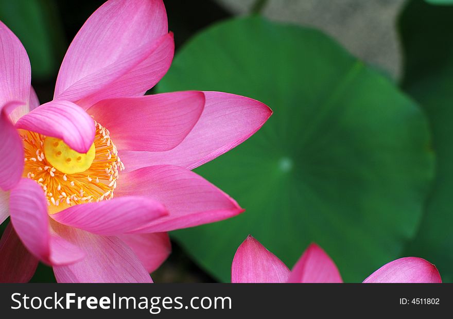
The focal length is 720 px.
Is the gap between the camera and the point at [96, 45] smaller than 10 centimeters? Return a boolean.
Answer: false
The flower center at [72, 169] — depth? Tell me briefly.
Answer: Estimated at 37.7 centimeters.
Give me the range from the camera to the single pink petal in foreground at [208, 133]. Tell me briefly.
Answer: Roughly 38.2 centimeters from the viewpoint.
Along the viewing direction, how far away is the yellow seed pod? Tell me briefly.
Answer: That's 37.4 centimeters.
